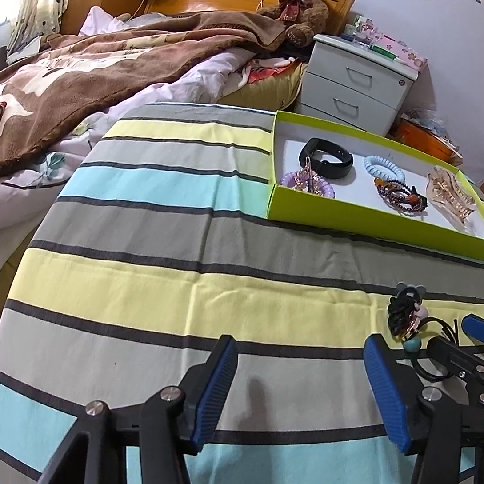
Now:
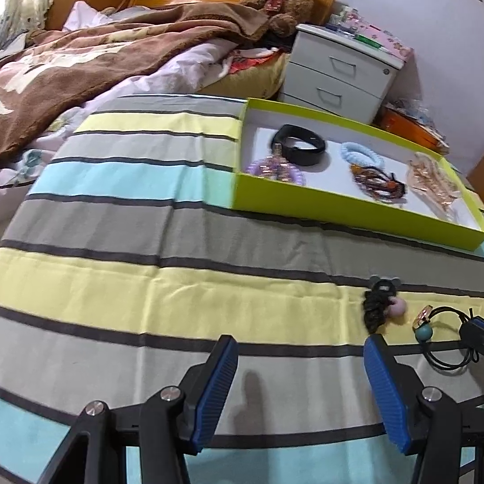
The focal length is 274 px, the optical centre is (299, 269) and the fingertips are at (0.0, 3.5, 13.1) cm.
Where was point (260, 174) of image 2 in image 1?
[294, 186]
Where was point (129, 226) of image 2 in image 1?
[168, 233]
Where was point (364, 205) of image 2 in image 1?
[389, 217]
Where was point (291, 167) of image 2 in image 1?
[321, 180]
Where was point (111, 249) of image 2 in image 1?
[151, 254]
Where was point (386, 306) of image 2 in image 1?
[410, 311]
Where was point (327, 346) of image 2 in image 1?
[359, 349]
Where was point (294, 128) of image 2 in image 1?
[321, 142]
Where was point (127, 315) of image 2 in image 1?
[170, 318]
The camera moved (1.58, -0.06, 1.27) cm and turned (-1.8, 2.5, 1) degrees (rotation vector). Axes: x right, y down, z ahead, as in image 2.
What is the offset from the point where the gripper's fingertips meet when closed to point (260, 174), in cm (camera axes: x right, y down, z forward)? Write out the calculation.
Match in image 1: (294, 186)
Lens distortion: too large to triangulate
Depth by eye: about 22.0 cm
Right of the camera: about -3.3 cm
Down from the camera: about -8.1 cm
From the fingertips = (right, down, depth) - fingertips = (-3.3, -8.1, 22.0) - (0.0, 3.5, 13.1) = (-3.3, -11.6, 8.9) cm
Would the fingertips close on that exact spot? no
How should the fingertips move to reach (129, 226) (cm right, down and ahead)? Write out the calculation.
Match in image 1: (168, 233)
Lens distortion: too large to triangulate
Depth by eye: about 16.3 cm
Right of the camera: about -11.9 cm
Down from the camera: about -3.0 cm
From the fingertips = (right, down, depth) - fingertips = (-11.9, -3.0, 16.3) - (0.0, 3.5, 13.1) = (-11.9, -6.5, 3.2) cm
Would the fingertips close on that exact spot? no
